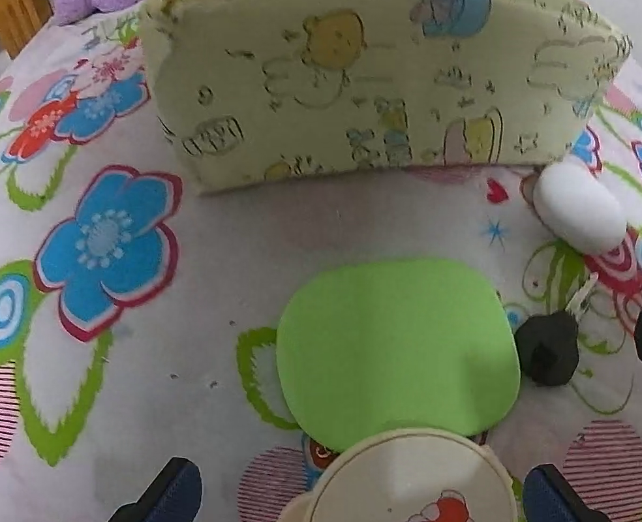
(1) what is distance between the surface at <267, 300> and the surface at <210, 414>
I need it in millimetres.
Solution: Around 49 mm.
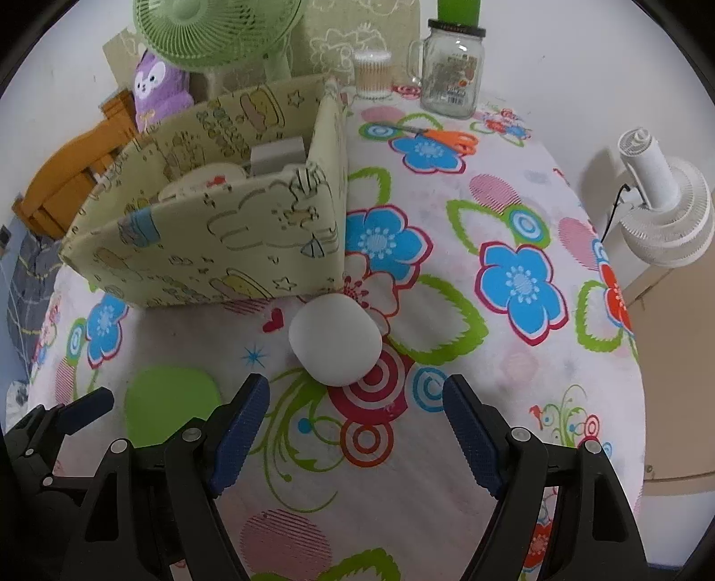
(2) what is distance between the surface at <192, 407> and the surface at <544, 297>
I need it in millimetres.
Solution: Around 257 mm.
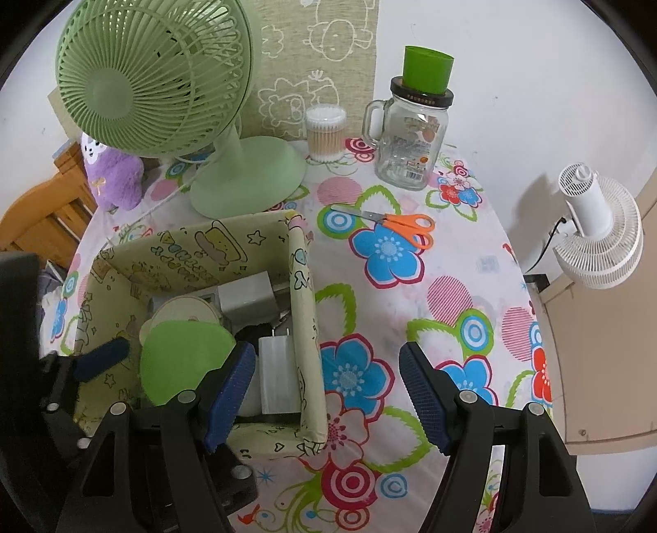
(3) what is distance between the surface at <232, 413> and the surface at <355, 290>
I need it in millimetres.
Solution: Around 182 mm.
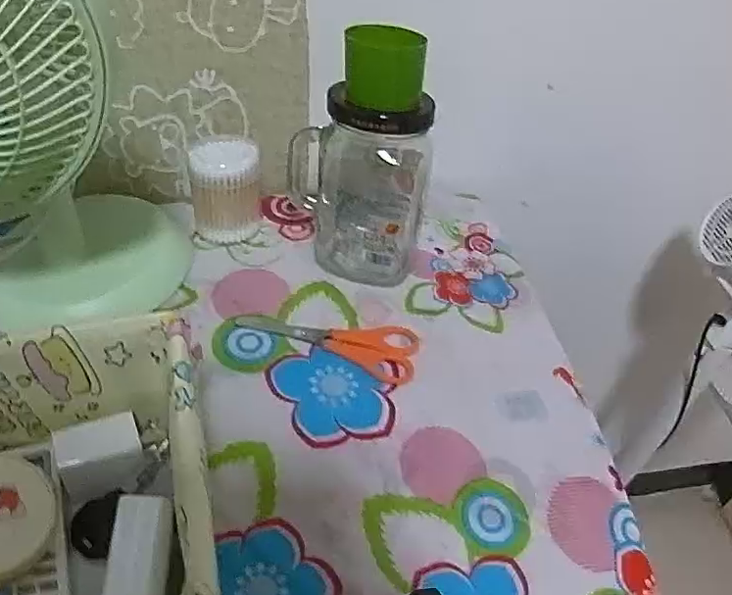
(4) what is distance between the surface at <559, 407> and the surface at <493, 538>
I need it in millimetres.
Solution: Around 118 mm.
